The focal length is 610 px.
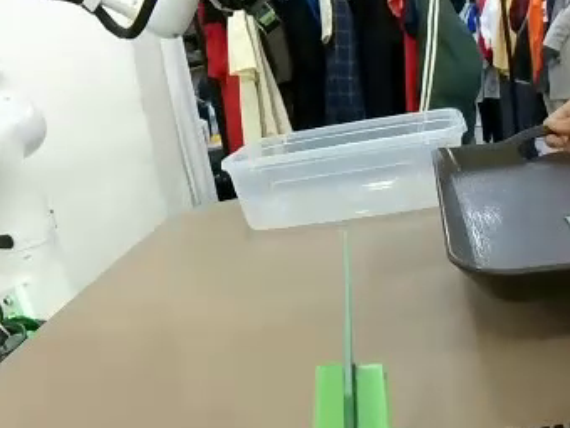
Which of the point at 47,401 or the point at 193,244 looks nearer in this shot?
the point at 47,401

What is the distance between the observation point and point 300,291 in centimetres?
57.6

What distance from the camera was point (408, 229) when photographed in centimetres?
70.9

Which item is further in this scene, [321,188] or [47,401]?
[321,188]

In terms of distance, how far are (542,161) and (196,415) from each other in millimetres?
448

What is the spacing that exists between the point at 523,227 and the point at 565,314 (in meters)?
0.077

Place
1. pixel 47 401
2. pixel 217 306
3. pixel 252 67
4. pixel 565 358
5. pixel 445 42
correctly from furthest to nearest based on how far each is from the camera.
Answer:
pixel 252 67
pixel 445 42
pixel 217 306
pixel 47 401
pixel 565 358

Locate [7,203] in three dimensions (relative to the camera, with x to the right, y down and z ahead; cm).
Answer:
(-46.5, -1.9, 94.4)

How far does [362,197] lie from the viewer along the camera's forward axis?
0.772m

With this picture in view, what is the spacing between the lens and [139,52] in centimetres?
199.4

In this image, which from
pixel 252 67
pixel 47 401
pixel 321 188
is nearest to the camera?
pixel 47 401

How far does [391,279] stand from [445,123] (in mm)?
404

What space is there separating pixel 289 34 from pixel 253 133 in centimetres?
36.5

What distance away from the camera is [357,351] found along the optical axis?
435 millimetres

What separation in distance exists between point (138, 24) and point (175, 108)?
1.373 m

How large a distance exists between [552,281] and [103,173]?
1.896 metres

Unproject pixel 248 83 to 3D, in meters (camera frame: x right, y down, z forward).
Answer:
(-0.127, -0.448, 2.046)

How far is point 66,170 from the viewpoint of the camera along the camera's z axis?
80.55 inches

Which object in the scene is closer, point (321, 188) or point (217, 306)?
point (217, 306)

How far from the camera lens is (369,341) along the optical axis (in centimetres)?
44.6

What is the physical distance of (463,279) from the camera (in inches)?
20.59

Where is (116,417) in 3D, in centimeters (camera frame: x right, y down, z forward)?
(-12.1, 14.2, 40.1)

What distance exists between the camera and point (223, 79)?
2.149 m
